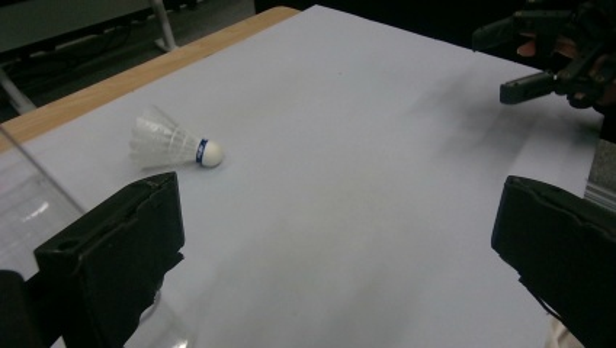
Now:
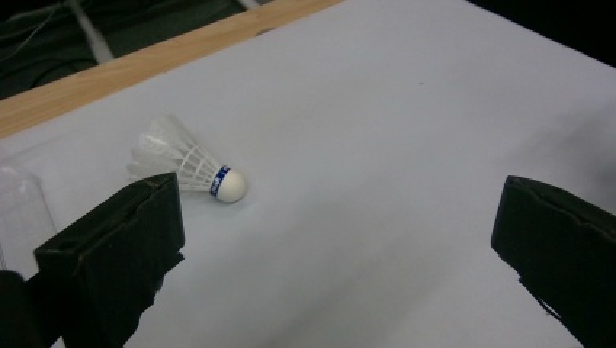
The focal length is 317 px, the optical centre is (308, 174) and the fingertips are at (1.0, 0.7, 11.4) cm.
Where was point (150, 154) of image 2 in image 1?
[146, 131]
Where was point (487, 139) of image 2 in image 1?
[394, 102]
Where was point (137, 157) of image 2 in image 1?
[136, 134]
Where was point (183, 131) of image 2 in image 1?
[167, 117]
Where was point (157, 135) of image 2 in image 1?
[150, 118]
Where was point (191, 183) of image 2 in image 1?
[180, 153]
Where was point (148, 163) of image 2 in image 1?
[146, 139]
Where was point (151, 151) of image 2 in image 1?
[147, 129]
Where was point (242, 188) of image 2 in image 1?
[220, 155]
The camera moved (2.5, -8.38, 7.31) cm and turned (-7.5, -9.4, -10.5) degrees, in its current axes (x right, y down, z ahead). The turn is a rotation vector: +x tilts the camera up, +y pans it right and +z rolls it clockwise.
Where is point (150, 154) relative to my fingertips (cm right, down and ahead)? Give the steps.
In image 1: (146, 131)
Lens distortion: small
Corrected for the turn = (146, 131) rotated by (7.5, 9.4, 10.5) degrees = (217, 69)
Shift in y = 69 - 154 = -85 px
Pixels from centre = 69 - 174 = -105 px
Depth = (focal length × move down - pixels from centre × move ahead) / shift = (317 × (-8.38) - (-105) × 7.31) / (-85) = (-2656.46 - (-767.55)) / (-85) = -1888.91 / (-85) = 22.2 cm
Right of the camera = (x - centre x) × depth / focal length = (150 - 308) × 22.2 / 317 = -11.1 cm
Down from the camera = (y - centre y) × depth / focal length = (154 - 174) × 22.2 / 317 = -1.4 cm
Offset = (right, down, depth) - fingertips = (-11.1, -1.4, 22.2) - (1.0, 0.7, 11.4) = (-12.1, -2.1, 10.8) cm
Between the fingers? no
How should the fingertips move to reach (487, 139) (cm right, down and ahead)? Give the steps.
In image 1: (394, 102)
Lens distortion: small
Corrected for the turn = (394, 102) rotated by (7.5, 9.4, 10.5) degrees = (475, 75)
Shift in y = 75 - 139 = -64 px
Pixels from centre = 75 - 174 = -99 px
Depth = (focal length × move down - pixels from centre × move ahead) / shift = (317 × (-8.38) - (-99) × 7.31) / (-64) = (-2656.46 - (-723.69)) / (-64) = -1932.77 / (-64) = 30.2 cm
Right of the camera ≈ 17.2 cm
Down from the camera ≈ -3.3 cm
Offset = (right, down, depth) - fingertips = (17.2, -3.3, 30.2) - (1.0, 0.7, 11.4) = (16.2, -4.0, 18.8) cm
Between the fingers? no
